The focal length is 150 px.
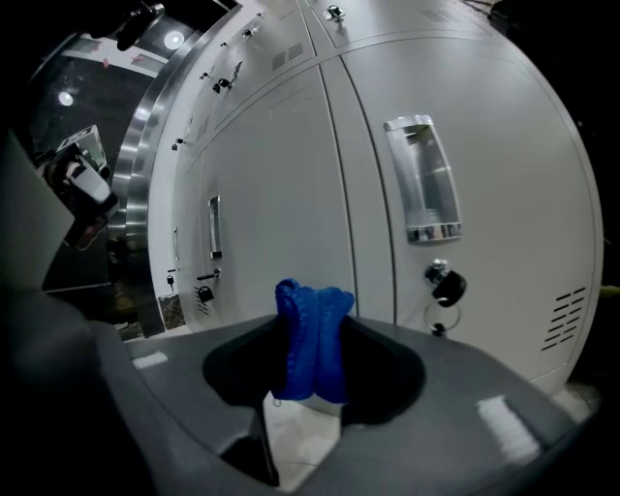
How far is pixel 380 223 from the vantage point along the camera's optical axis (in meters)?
0.105

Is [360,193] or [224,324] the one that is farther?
[224,324]

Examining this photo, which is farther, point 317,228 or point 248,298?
point 248,298

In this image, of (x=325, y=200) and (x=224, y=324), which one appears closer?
(x=325, y=200)

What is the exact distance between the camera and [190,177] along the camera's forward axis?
0.298 meters

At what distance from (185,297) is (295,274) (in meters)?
0.438

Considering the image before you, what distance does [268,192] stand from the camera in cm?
15.9

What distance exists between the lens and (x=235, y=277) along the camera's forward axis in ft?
0.650

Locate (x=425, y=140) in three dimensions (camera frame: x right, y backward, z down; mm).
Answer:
(89, -82, -82)

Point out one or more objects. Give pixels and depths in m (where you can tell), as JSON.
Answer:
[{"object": "keyed lock", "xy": [446, 286]}, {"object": "bunched blue cloth", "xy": [307, 354], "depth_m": 0.078}, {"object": "locker doors", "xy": [282, 175], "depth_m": 0.149}]

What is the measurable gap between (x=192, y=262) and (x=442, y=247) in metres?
0.429

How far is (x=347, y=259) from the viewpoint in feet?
0.390

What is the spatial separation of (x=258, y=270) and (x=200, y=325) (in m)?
0.329

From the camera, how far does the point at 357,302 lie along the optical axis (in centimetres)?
11.5

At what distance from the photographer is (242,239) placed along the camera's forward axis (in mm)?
185

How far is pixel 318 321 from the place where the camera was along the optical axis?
0.083 meters

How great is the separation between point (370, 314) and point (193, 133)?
64.1cm

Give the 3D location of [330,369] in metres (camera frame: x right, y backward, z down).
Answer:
(0.013, -0.078, 0.081)
